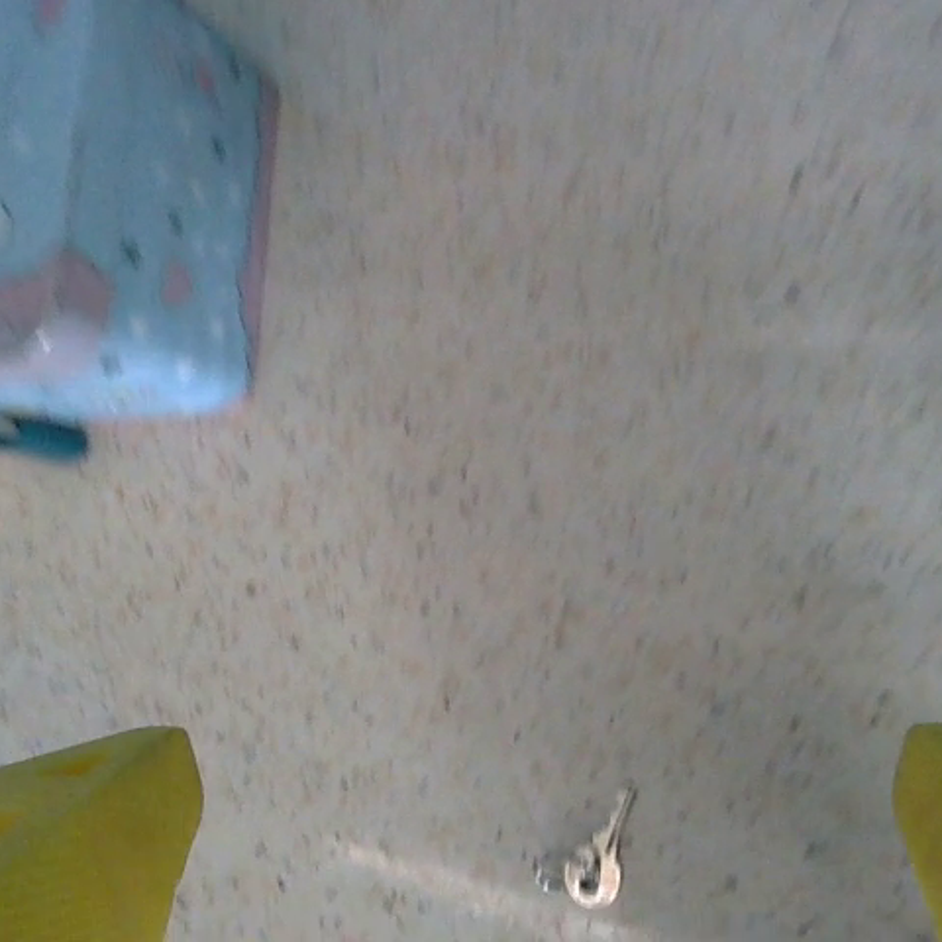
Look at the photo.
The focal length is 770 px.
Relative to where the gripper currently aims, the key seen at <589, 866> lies 1.3 cm right and 10.1 cm down.
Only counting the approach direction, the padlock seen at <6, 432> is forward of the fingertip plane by 16.9 cm.
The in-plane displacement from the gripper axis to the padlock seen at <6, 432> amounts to 18.0 cm left and 2.8 cm down.
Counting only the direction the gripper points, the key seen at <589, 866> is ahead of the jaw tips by 6.1 cm.
